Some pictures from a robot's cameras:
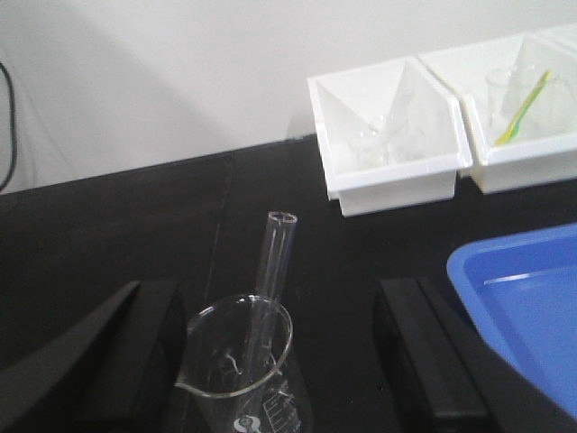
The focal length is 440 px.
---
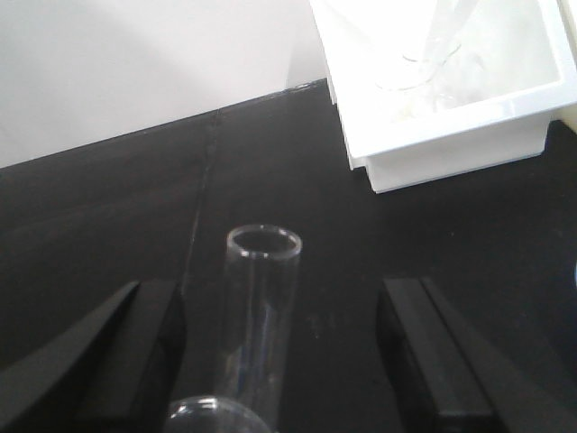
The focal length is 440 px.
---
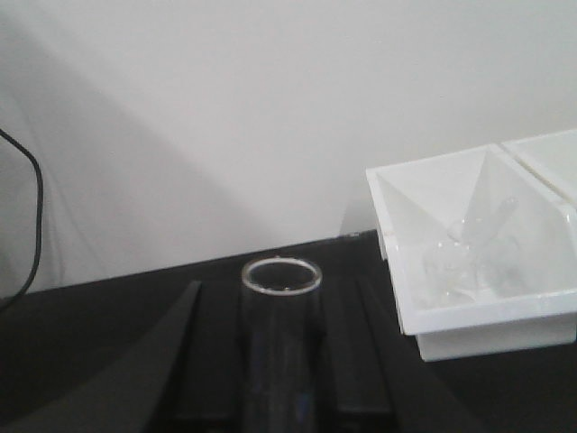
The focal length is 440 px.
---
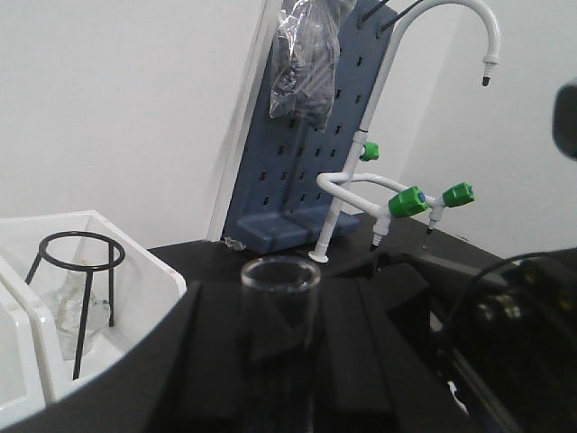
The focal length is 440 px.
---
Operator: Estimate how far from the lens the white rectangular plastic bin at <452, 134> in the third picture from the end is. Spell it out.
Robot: thirty-one centimetres
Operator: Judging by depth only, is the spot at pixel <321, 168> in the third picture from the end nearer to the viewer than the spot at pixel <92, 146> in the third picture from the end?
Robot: yes
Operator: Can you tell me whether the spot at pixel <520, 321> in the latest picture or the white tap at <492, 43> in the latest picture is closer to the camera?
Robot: the spot at pixel <520, 321> in the latest picture
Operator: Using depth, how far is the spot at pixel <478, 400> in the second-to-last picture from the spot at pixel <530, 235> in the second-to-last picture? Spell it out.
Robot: sixteen centimetres
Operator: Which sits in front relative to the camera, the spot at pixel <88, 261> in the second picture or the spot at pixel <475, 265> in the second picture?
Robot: the spot at pixel <475, 265> in the second picture
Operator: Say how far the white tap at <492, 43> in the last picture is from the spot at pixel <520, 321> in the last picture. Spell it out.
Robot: seventy-one centimetres
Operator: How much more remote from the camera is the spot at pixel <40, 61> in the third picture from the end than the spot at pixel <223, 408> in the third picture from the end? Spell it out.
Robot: forty-two centimetres
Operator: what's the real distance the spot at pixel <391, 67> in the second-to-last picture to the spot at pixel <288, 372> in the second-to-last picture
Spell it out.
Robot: fifty-three centimetres
